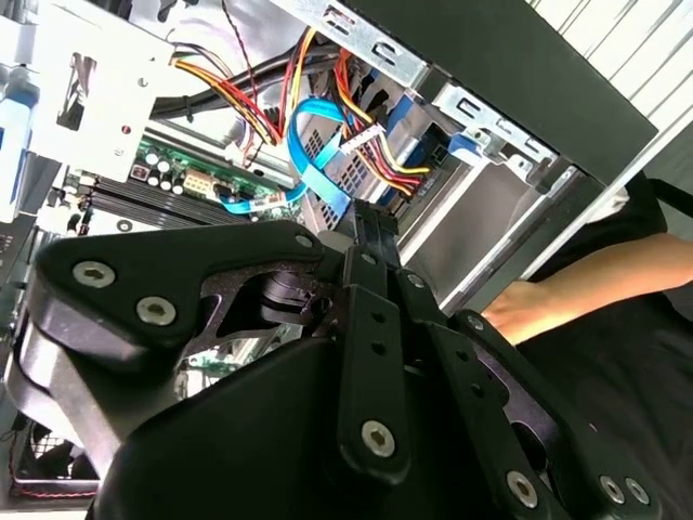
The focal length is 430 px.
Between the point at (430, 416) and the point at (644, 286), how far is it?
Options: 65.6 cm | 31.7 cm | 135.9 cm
65.6 cm
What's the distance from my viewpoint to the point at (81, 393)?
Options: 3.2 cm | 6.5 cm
6.5 cm
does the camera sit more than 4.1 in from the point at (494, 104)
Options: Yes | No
Yes
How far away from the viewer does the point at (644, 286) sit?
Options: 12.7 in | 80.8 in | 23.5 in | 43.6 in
23.5 in
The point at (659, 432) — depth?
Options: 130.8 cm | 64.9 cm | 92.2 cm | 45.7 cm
64.9 cm
